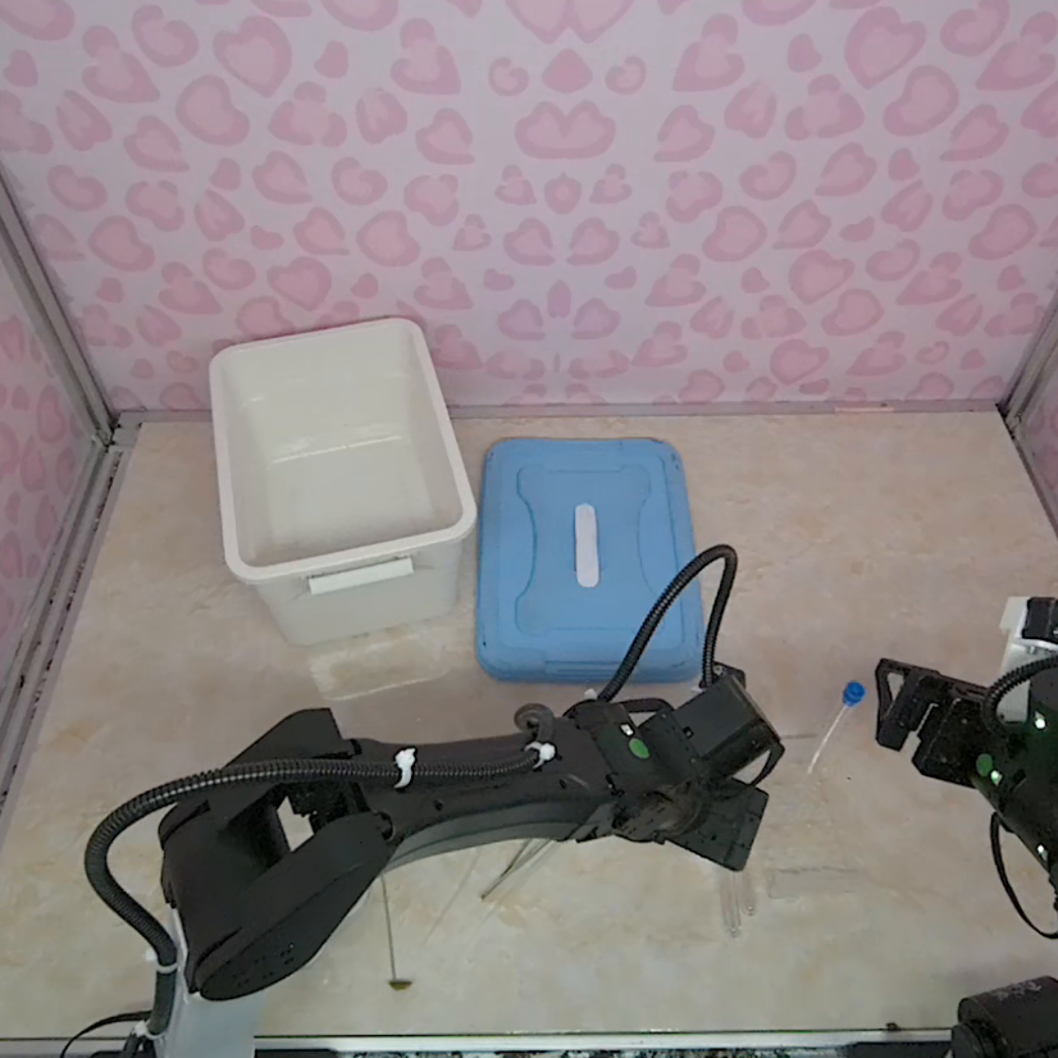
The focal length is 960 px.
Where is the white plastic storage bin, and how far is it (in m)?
(342, 488), 1.154 m
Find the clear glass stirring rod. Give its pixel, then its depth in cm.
(463, 880), 86.3 cm
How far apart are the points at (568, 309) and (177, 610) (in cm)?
56.7
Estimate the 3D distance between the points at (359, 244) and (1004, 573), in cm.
81.5
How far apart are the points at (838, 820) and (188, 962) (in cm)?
62.5
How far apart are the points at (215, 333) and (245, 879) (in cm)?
81.7
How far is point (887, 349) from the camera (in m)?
1.199
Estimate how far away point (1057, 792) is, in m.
0.561
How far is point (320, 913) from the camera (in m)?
0.470
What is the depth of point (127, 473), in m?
1.192
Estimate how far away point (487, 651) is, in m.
0.997
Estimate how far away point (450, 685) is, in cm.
99.3
